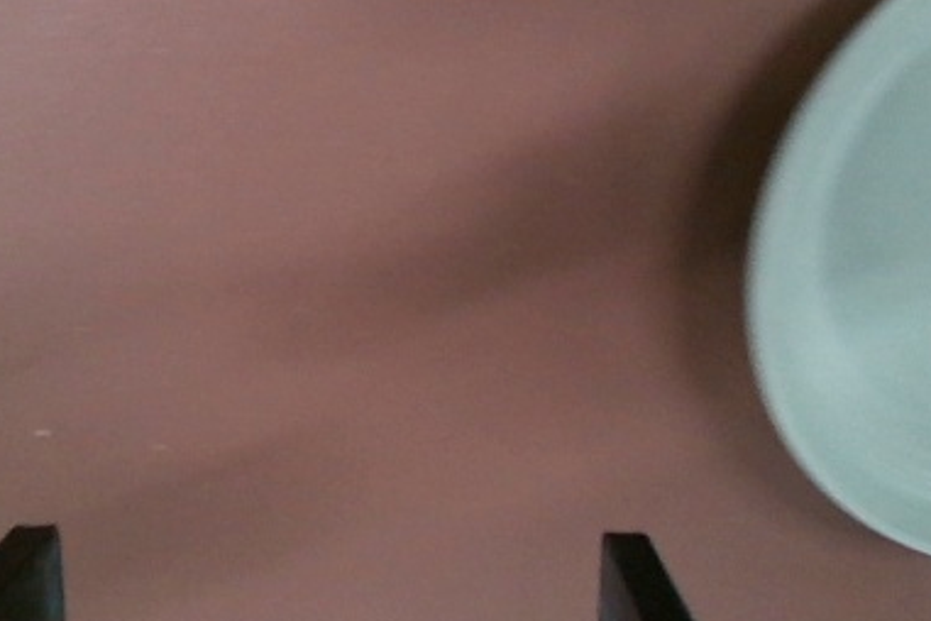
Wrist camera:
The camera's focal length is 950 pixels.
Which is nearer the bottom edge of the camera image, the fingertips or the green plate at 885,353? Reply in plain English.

The fingertips are nearer the bottom of the camera image than the green plate at 885,353.

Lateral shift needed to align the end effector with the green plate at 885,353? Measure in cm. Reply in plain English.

From here, 15.4 cm right.

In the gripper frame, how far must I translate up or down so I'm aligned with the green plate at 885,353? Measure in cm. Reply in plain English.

A correction of 0.5 cm up.

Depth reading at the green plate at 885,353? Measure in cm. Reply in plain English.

It's about 27.6 cm away.

